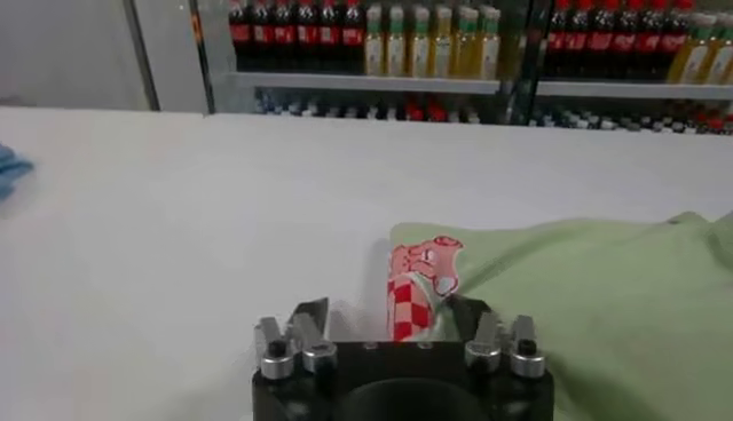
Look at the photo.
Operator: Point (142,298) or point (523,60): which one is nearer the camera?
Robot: Point (142,298).
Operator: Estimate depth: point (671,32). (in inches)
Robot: Approximately 44.0 inches.
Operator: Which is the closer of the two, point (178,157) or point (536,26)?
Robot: Point (178,157).
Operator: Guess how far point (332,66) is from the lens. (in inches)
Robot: Approximately 48.0 inches.
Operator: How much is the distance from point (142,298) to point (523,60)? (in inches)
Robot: Approximately 44.7 inches.
